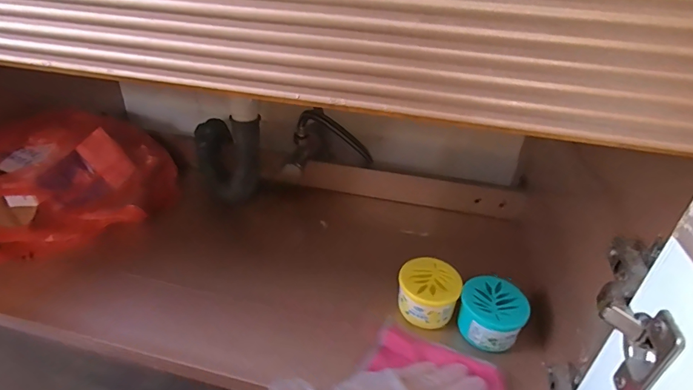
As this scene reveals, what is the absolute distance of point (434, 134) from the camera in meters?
0.705

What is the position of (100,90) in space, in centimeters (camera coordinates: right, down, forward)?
(-43.3, -18.6, 70.2)

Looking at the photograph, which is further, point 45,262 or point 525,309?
point 45,262

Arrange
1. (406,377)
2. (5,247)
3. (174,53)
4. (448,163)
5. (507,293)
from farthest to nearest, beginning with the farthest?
(448,163), (5,247), (507,293), (406,377), (174,53)

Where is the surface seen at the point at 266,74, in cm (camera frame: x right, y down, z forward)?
(-4.0, -6.0, 19.9)

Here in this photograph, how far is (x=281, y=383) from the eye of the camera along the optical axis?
13.58 inches

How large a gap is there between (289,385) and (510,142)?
1.684 feet

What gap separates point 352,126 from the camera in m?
0.719

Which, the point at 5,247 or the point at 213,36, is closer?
the point at 213,36

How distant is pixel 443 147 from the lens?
70.8 centimetres

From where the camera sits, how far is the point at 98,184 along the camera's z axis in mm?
559

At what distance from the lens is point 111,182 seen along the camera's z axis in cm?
59.3

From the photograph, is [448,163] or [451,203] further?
[448,163]

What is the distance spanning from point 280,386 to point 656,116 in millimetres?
314

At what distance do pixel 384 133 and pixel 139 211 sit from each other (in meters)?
0.412

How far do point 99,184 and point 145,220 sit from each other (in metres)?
0.080

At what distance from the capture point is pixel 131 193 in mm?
585

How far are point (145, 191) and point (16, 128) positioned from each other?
0.254 metres

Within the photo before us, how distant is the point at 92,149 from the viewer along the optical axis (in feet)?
1.816

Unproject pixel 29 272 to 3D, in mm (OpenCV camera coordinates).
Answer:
(-395, 96, 507)

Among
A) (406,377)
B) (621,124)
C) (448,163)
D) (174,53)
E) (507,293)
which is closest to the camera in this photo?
(621,124)

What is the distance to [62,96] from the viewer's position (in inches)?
25.49

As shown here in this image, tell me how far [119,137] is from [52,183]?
4.69 inches
